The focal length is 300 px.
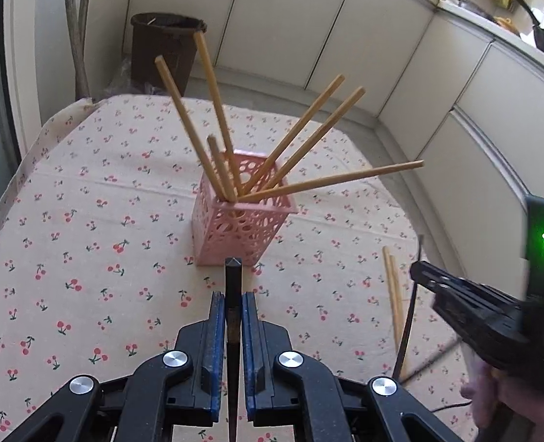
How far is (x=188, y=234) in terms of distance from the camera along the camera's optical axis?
327 millimetres

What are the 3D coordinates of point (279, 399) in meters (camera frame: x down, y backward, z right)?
(0.043, -0.064, 0.003)

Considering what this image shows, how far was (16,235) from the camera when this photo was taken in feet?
0.777

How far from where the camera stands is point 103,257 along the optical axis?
0.883ft

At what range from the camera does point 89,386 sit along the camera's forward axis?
2.17 inches

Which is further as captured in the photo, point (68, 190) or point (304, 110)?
point (304, 110)

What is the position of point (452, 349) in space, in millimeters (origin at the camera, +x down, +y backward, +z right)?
(183, -355, 272)

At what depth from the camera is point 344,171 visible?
0.522 meters

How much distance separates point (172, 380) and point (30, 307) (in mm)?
243

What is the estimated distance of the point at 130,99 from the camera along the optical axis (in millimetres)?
474

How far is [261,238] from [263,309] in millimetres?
76

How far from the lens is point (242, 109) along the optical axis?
1.788 feet

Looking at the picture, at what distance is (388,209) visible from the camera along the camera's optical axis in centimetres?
51.5

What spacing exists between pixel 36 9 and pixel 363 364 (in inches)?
30.25

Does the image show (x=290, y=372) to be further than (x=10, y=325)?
No

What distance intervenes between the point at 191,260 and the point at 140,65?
2.704 feet

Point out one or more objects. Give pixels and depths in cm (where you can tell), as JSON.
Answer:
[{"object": "cherry-print cloth", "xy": [79, 250], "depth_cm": 26.2}, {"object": "pink basket", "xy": [240, 227], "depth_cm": 26.6}, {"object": "black chopstick", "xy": [233, 348]}]

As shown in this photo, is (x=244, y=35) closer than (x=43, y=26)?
No
